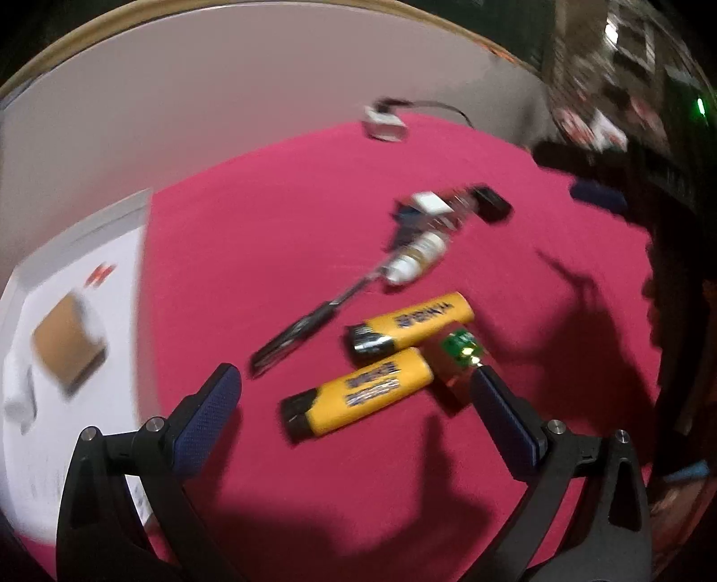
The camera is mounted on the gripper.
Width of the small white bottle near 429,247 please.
I'd say 2.1cm.
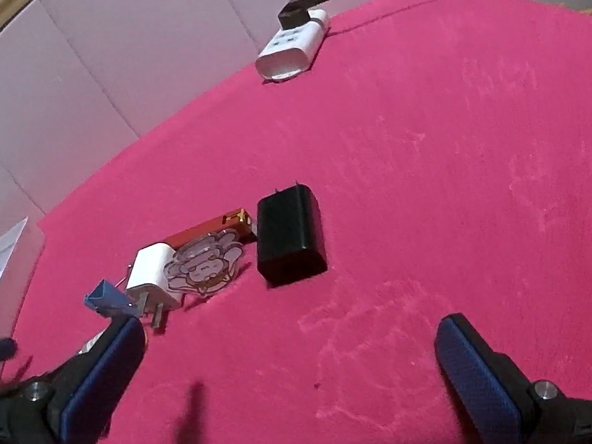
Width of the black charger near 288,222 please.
I'd say 3.0cm.
